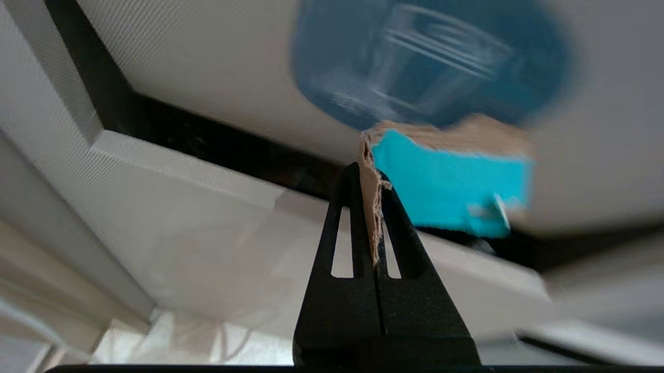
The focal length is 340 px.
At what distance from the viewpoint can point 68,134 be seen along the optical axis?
0.544 feet

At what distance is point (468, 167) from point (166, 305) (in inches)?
23.61

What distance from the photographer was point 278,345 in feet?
2.198

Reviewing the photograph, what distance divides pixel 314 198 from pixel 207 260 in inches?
6.02

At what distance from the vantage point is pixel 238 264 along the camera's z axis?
0.291 m

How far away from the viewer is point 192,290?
0.421 meters

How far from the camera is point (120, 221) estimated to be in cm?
24.8

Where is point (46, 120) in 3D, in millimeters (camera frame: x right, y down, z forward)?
(-132, -33, 156)

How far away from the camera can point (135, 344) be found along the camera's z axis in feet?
2.035

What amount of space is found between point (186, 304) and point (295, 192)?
1.363 ft

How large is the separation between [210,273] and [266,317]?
19.2 cm

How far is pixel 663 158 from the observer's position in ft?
0.376

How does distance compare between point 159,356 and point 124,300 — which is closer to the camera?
point 124,300

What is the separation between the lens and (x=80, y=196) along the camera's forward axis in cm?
21.8

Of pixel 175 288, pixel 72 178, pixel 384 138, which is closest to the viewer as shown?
pixel 384 138

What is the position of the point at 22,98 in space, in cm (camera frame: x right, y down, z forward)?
(-13.1, -3.9, 14.3)

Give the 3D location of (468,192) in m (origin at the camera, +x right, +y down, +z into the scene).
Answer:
(0.052, 0.001, 0.128)

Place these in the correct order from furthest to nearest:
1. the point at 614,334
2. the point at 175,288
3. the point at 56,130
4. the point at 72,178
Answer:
the point at 175,288
the point at 614,334
the point at 72,178
the point at 56,130

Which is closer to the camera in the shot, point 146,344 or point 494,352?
point 494,352

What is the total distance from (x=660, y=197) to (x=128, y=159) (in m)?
0.248

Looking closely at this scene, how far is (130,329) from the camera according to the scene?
0.591 metres

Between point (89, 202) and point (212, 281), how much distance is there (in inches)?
6.43

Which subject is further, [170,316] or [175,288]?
[170,316]
